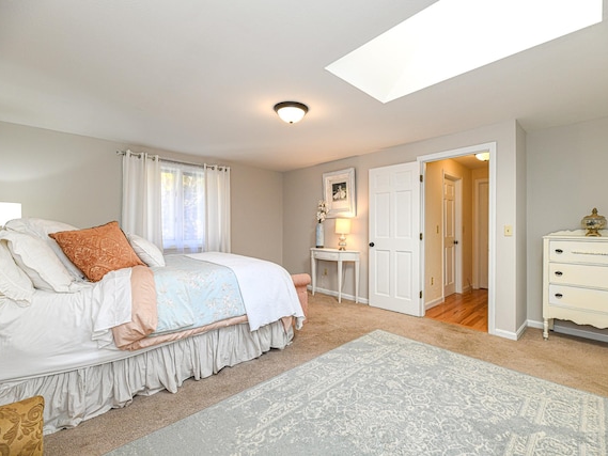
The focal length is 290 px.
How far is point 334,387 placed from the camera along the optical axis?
198 cm

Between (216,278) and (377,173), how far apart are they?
9.08 feet

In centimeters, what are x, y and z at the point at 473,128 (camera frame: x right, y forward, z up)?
(189, 312, 110)

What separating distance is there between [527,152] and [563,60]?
1.72 meters

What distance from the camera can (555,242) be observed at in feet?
9.16

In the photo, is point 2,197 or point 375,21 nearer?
point 375,21

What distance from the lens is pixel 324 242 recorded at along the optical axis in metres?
4.91

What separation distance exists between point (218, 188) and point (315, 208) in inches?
65.5

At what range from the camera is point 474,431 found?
4.99 ft

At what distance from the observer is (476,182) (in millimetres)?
5356

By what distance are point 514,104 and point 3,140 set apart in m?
5.10

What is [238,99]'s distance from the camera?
252 cm

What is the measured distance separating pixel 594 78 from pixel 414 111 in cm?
128

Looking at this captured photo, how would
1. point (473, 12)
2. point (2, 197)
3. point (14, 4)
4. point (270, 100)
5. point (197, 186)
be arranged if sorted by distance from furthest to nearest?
point (197, 186), point (2, 197), point (270, 100), point (473, 12), point (14, 4)

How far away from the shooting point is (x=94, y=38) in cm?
174

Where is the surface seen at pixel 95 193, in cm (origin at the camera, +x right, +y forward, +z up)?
(-263, 370, 43)

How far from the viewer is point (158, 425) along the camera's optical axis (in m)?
1.65

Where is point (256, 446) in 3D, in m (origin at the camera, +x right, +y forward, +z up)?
(-0.24, 1.46, -1.11)

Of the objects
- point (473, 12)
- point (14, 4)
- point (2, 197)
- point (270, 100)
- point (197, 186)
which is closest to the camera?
point (14, 4)

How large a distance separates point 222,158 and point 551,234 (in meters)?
4.46

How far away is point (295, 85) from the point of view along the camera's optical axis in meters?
2.26

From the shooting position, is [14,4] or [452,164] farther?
[452,164]

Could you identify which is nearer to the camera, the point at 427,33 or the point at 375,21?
the point at 375,21
